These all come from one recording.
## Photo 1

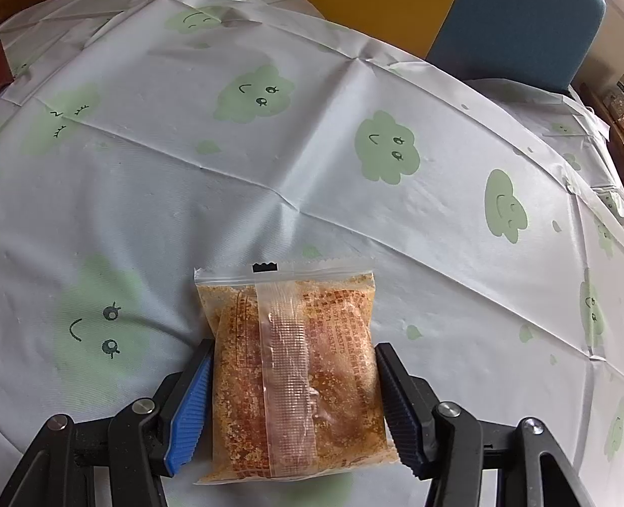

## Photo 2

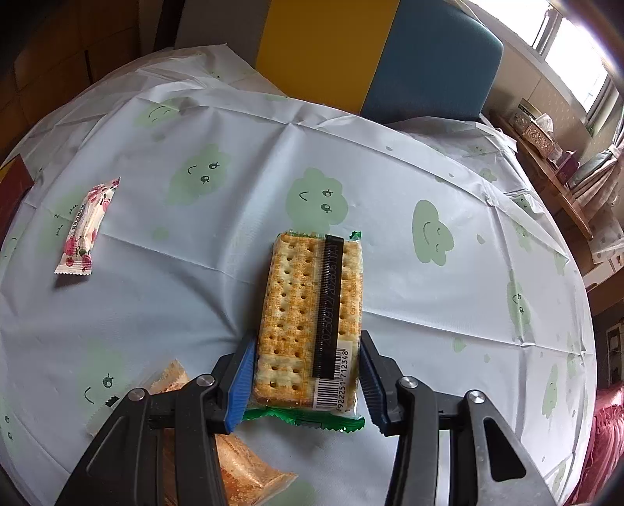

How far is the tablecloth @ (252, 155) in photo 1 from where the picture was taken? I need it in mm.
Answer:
I'd estimate 158 mm.
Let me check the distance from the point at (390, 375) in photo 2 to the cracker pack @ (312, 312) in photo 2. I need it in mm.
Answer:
~46 mm
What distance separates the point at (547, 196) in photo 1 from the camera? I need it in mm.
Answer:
Somewhere near 215 mm.
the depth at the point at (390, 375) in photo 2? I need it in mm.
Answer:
80 mm or so.
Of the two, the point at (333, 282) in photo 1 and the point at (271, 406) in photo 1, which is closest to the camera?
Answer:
Should be the point at (271, 406) in photo 1.
